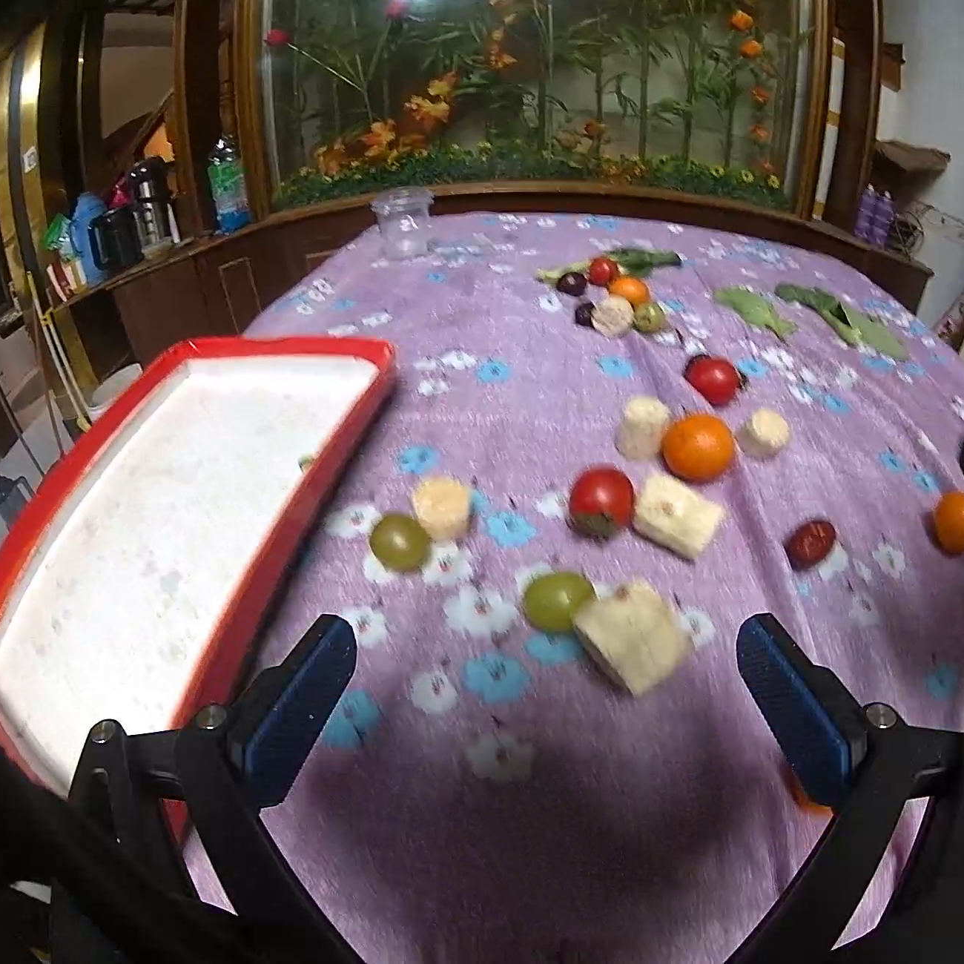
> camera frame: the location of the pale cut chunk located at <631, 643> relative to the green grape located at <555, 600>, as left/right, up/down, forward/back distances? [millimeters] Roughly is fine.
right 22 mm, down 8 mm, back 26 mm
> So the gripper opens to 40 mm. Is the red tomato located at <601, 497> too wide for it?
no
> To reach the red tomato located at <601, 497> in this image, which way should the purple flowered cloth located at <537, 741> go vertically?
up
